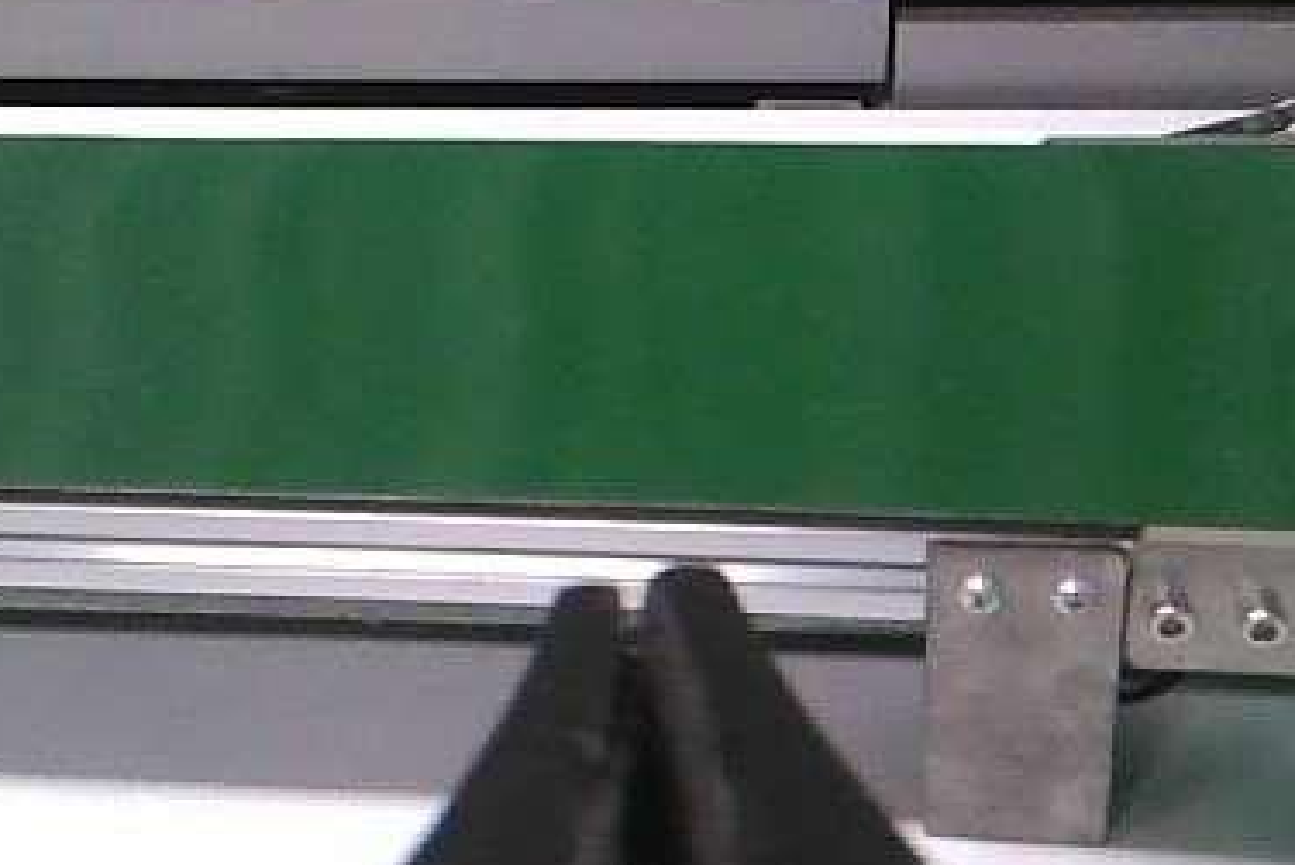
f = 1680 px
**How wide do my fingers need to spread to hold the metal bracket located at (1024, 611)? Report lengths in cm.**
3.2

